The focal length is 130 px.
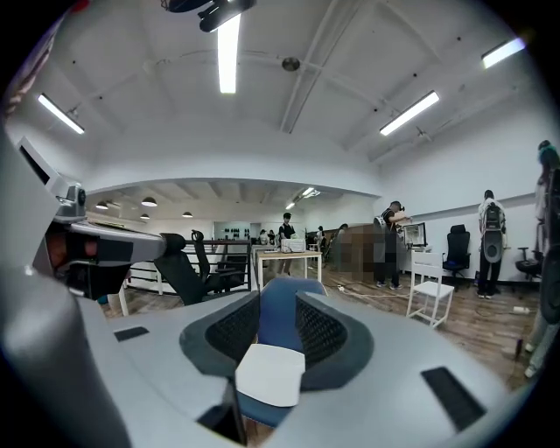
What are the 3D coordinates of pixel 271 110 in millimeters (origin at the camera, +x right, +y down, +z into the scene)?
(-163, -2164, 2029)

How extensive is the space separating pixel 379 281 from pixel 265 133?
3742 mm

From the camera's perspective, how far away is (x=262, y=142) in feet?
7.582

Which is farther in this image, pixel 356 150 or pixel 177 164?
pixel 356 150

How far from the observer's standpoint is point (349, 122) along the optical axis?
2139 millimetres

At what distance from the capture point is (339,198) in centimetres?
477.9

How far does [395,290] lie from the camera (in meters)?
1.739

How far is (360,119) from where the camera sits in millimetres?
1981

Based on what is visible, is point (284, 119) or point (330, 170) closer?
point (284, 119)

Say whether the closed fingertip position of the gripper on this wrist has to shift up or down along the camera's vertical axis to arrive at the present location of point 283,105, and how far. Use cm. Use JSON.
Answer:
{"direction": "up", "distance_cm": 222.9}

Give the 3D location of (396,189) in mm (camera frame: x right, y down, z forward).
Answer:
(2924, -896, 2615)

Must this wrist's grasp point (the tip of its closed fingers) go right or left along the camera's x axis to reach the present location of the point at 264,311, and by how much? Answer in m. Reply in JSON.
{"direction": "left", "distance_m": 0.071}

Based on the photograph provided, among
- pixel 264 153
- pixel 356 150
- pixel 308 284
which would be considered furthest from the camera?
pixel 356 150

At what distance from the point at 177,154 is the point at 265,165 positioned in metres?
1.705

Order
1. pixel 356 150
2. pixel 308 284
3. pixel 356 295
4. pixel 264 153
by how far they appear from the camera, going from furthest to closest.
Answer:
pixel 356 150, pixel 264 153, pixel 356 295, pixel 308 284

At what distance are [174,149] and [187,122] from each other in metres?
0.660

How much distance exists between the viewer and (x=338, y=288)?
2.327 meters

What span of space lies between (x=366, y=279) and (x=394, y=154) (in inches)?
124.99

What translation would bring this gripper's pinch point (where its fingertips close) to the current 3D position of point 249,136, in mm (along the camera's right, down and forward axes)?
(-587, -1774, 2153)

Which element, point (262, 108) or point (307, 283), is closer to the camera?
point (307, 283)

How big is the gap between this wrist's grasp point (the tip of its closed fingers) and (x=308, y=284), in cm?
55.8

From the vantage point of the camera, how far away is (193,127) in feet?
6.532

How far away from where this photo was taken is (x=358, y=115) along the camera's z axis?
1.895 metres

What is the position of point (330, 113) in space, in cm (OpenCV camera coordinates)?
(95.5, -213.8, 198.4)

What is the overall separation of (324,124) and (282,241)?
2.571m

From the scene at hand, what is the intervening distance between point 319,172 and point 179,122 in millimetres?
3160

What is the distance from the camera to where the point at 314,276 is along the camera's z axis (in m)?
3.258
